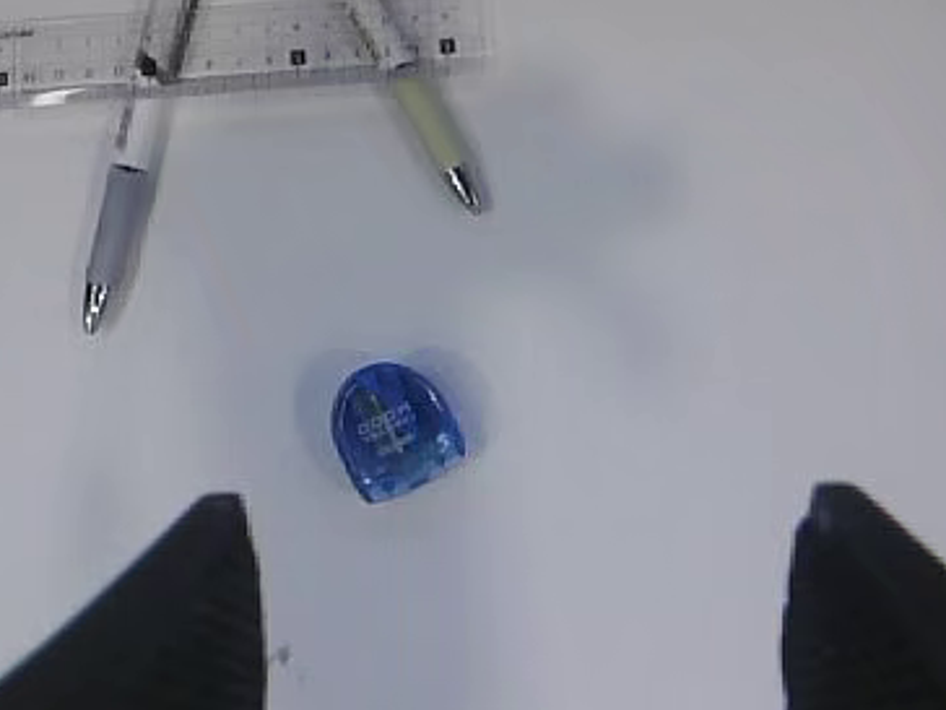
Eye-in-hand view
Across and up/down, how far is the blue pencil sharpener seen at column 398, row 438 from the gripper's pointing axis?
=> left 3.2 centimeters; down 14.0 centimeters
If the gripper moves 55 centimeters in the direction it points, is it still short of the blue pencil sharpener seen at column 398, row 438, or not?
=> no
